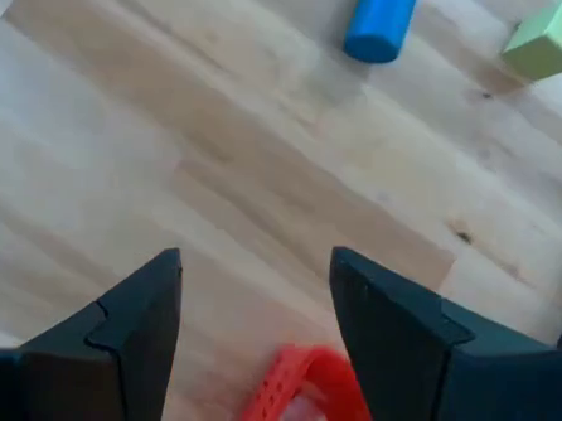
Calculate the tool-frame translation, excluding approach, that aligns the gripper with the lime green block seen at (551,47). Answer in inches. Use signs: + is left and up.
[-7.0, 2.1]
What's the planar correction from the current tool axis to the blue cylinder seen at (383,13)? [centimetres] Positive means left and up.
[-7.4, 7.0]
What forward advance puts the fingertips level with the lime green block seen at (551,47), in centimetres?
15.3
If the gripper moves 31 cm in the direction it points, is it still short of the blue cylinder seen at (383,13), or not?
No
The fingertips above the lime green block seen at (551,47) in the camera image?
No
